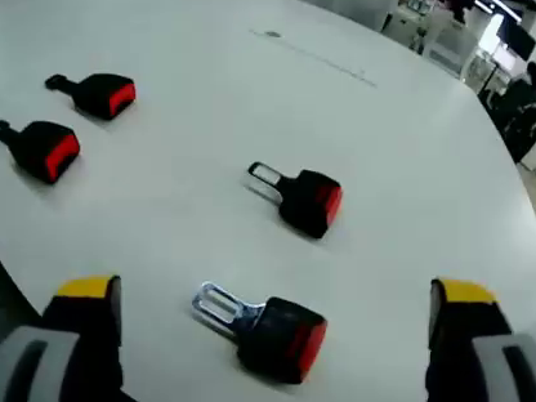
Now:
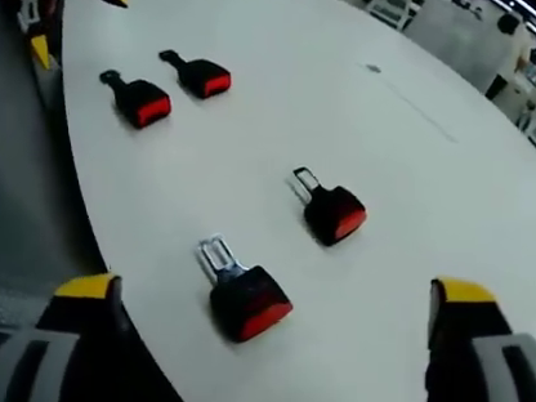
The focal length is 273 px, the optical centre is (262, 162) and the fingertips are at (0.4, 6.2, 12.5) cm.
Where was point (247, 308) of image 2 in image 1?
[290, 351]
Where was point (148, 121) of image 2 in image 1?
[60, 170]
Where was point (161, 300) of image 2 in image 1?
[191, 382]
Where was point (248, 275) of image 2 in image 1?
[266, 313]
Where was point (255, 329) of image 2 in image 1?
[306, 366]
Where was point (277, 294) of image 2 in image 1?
[310, 318]
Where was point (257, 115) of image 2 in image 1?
[176, 123]
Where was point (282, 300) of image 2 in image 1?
[318, 321]
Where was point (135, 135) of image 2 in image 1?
[51, 193]
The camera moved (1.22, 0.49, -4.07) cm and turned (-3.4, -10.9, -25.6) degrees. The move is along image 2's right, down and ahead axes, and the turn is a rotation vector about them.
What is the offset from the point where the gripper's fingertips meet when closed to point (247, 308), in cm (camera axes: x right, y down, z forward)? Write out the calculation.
Same point in image 1: (290, 351)
Lens distortion: too large to triangulate
Depth ≈ 17.0 cm
Right of the camera ≈ -1.1 cm
Down from the camera ≈ 10.1 cm
From the fingertips = (right, down, depth) − fingertips = (-1.1, 10.1, 17.0) − (0.4, 6.2, 12.5) = (-1.5, 3.9, 4.5) cm
Is that point where the fingertips would close? no
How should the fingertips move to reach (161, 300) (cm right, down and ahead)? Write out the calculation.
Same point in image 1: (191, 382)
Lens distortion: too large to triangulate
Depth ≈ 18.4 cm
Right of the camera ≈ -7.9 cm
Down from the camera ≈ 10.8 cm
From the fingertips = (right, down, depth) − fingertips = (-7.9, 10.8, 18.4) − (0.4, 6.2, 12.5) = (-8.3, 4.6, 5.9) cm
Is that point where the fingertips would close? no
